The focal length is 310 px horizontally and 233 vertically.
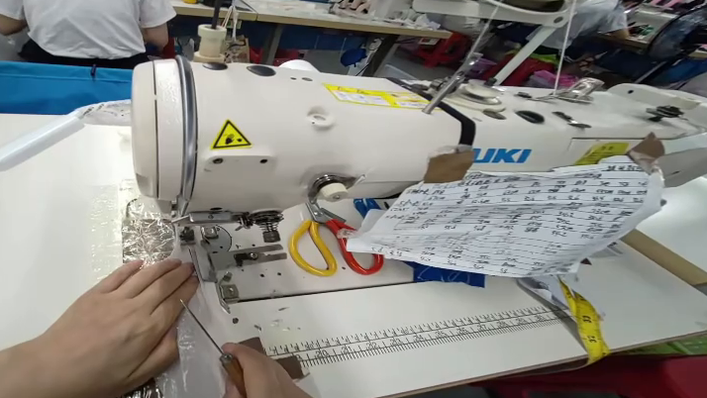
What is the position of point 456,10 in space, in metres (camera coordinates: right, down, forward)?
(0.131, -0.342, 0.503)

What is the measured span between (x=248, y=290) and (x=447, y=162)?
228 millimetres

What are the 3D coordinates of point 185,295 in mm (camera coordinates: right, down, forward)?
(-142, 116, 252)

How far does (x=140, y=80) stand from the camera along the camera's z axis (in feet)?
0.425

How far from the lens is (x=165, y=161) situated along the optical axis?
0.139 meters

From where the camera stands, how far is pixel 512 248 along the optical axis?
358 mm

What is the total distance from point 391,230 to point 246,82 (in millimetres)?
203

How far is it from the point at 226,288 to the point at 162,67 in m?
0.264

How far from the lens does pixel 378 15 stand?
1.658 metres

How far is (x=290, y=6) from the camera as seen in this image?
1.423m

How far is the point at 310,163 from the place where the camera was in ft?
0.605

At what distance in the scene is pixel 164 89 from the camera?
0.428 ft

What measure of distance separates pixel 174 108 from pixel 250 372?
223 millimetres

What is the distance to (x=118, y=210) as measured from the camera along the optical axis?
300 mm

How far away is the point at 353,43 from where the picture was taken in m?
1.838

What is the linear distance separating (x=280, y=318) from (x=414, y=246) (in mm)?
154

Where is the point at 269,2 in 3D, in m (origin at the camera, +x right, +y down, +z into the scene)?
(-0.348, -1.183, 1.352)
